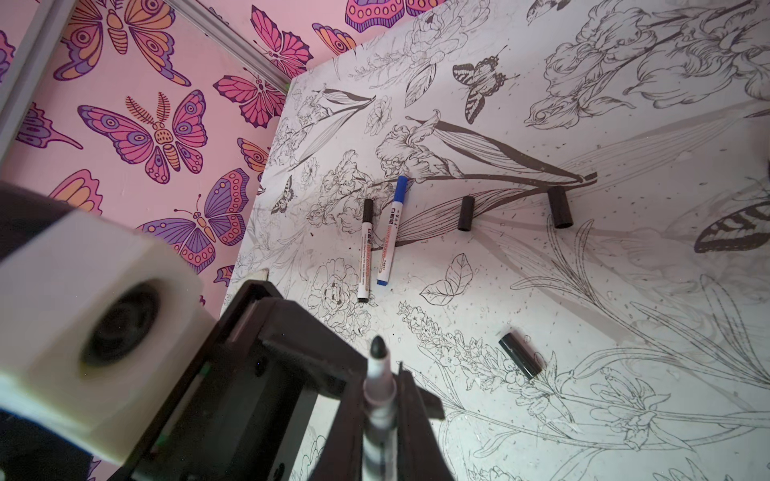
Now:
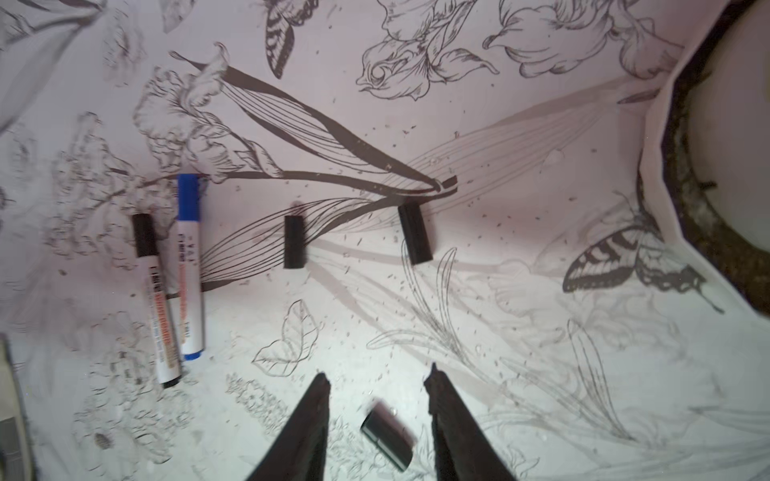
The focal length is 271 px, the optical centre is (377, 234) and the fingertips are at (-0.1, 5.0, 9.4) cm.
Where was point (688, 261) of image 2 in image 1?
out of view
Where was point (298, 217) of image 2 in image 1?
[472, 198]
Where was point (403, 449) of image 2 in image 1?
[532, 364]
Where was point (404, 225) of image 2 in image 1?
[551, 204]
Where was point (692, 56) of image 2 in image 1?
out of view
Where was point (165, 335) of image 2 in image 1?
[367, 270]
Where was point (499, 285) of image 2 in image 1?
[632, 246]
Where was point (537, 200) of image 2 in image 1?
[668, 185]
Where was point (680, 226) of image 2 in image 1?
out of view
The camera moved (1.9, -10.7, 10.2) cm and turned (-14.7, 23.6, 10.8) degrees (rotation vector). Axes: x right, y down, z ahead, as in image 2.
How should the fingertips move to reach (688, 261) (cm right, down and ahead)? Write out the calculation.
Match in image 1: out of view, so can't triangulate
Depth: about 12.5 cm
Right of the camera = (x - centre x) * depth / focal length = (688 - 377) * 12.5 / 271 = 14.3 cm
Down from the camera = (y - centre y) * depth / focal length = (261 - 234) * 12.5 / 271 = 1.2 cm
From the fingertips = (right, down, depth) - fingertips = (14.3, 1.2, 12.5) - (-0.1, 5.0, 9.4) = (14.4, -3.8, 3.1) cm
Between the fingers? no
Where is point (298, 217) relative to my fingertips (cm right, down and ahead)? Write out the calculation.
Match in image 1: (472, 198)
Lens distortion: small
With the camera's turn undone = (472, 198) rotated by (14.7, -23.6, -10.8) degrees = (344, 119)
Disparity in y = 119 - 217 = -98 px
Pixels from centre = 119 - 234 = -115 px
Depth = (focal length * move down - pixels from centre * move ahead) / disparity = (271 * (-10.7) - (-115) * 10.2) / (-98) = (-2899.7 - (-1173)) / (-98) = -1726.7 / (-98) = 17.6 cm
Right of the camera = (x - centre x) * depth / focal length = (298 - 377) * 17.6 / 271 = -5.1 cm
Down from the camera = (y - centre y) * depth / focal length = (217 - 234) * 17.6 / 271 = -1.1 cm
From the fingertips = (right, down, depth) - fingertips = (-5.1, -1.1, 17.6) - (-0.1, 5.0, 9.4) = (-5.0, -6.1, 8.2) cm
Between the fingers? no
